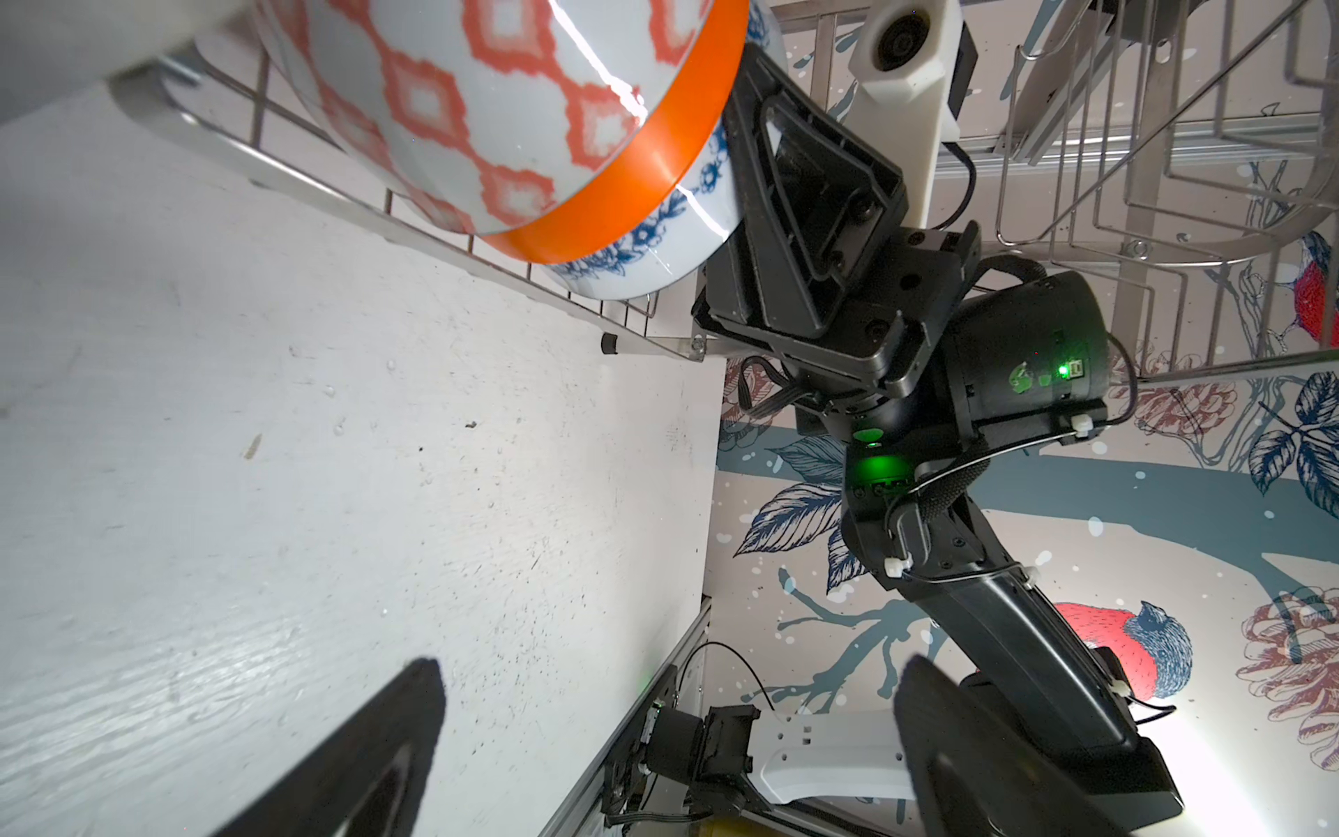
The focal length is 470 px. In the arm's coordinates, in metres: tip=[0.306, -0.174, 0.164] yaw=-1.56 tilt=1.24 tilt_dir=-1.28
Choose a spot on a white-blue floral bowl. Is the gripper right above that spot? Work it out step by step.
White-blue floral bowl: at (671, 242)
Where the gripper would land: (189, 552)
Gap right in the image: about 0.064 m
Gap up in the image: about 0.085 m
Image right, in the arm's axes = (cos(yaw), sin(yaw)) = (cos(-1.56), sin(-1.56)) = (0.011, -1.000)
Image up, in the arm's axes = (-sin(yaw), cos(yaw)) = (1.000, 0.011)
Move = gap right * image right + gap up * image up = 0.064 * (0.011, -1.000) + 0.085 * (1.000, 0.011) = (0.086, -0.063) m
New position = tip + move = (0.306, -0.174) + (0.086, -0.063) = (0.392, -0.237) m
Length of the move = sqrt(0.086^2 + (-0.063)^2) = 0.107 m
Lined up (within 0.02 m)? 0.107 >= 0.02, so no
